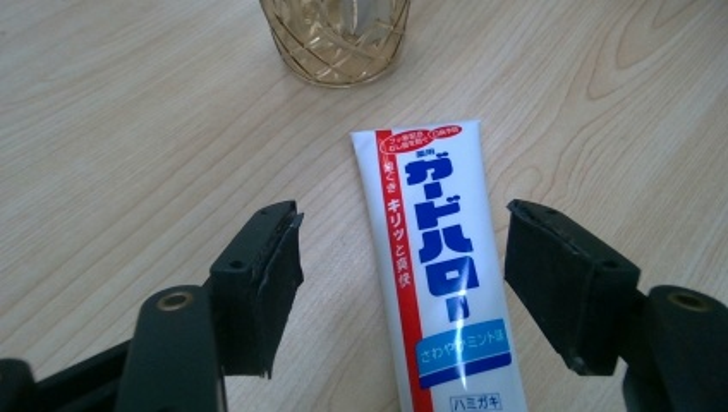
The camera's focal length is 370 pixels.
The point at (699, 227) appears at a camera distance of 16.5cm.
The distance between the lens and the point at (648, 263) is 16.0cm.
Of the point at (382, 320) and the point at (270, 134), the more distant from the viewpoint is the point at (270, 134).
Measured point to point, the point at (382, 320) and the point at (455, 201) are 5.7cm apart.
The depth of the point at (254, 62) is 20.6cm.
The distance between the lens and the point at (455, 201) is 14.6cm.
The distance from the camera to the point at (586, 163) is 17.8cm.
